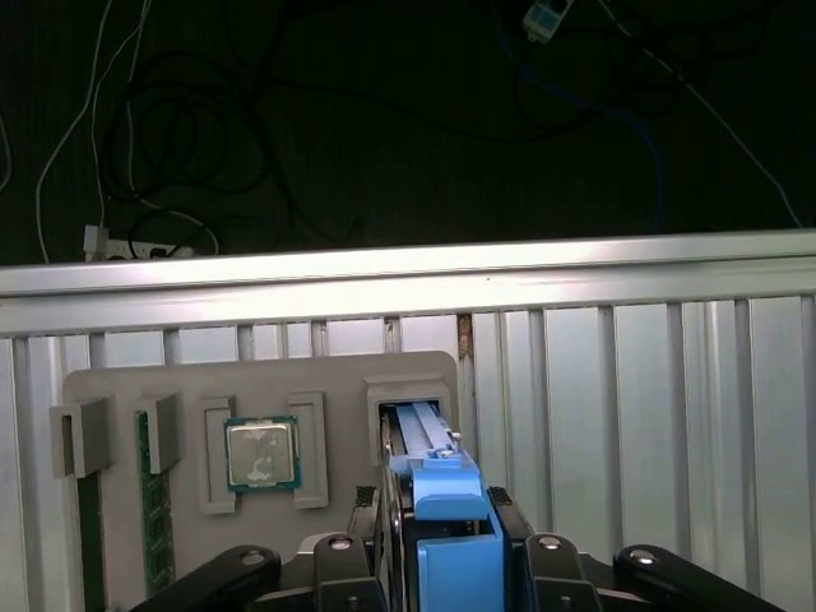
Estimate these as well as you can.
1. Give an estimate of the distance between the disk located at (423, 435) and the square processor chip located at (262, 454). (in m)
0.112 metres
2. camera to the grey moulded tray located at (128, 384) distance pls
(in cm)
26.3 centimetres
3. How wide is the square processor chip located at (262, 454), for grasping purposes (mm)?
37 millimetres
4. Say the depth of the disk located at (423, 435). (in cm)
18.2 centimetres
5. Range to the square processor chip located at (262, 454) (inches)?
10.0 inches
